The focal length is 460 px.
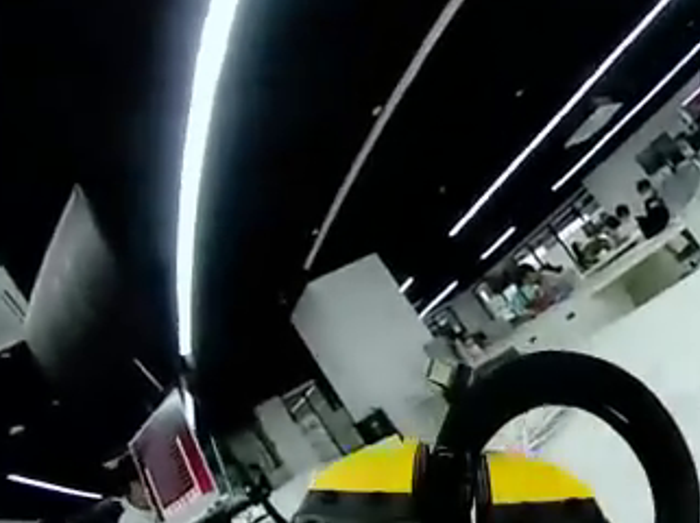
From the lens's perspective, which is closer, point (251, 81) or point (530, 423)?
point (530, 423)

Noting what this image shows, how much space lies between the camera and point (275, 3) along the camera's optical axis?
7.331ft

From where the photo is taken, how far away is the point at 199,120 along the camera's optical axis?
7.538 ft

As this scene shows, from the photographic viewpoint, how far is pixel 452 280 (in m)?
5.35

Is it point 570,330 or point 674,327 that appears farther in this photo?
point 570,330

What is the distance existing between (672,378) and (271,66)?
8.823ft

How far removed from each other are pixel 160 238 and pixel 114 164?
2.720 feet

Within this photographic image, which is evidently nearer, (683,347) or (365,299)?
(683,347)

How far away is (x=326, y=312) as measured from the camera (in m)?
5.16

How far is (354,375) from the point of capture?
4970mm

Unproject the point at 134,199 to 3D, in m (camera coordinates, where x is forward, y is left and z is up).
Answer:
(2.875, 1.489, 0.399)

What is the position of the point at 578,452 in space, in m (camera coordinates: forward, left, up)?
(0.454, -0.255, -0.228)

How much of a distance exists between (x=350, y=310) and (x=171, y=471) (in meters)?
4.25

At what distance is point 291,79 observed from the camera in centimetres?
276.8

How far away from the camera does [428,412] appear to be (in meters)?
4.58

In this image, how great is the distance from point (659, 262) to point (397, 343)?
305.4cm

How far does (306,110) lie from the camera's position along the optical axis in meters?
3.06
